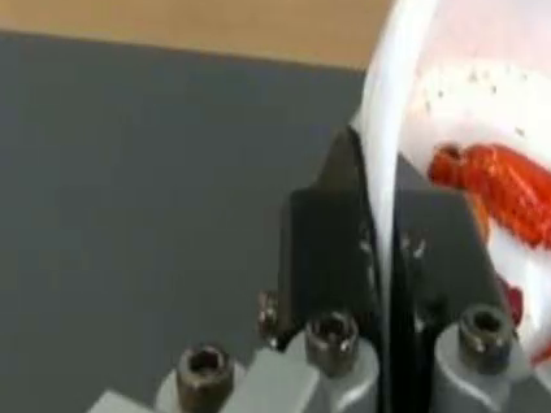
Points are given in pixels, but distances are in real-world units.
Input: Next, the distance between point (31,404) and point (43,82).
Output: Approximately 16.7 cm
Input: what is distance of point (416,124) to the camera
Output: Approximately 20.1 cm
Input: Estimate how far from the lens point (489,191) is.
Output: Approximately 20.2 cm
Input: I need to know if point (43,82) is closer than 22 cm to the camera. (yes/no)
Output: No
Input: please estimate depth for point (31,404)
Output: Approximately 33.6 cm
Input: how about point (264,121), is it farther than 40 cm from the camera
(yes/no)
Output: Yes
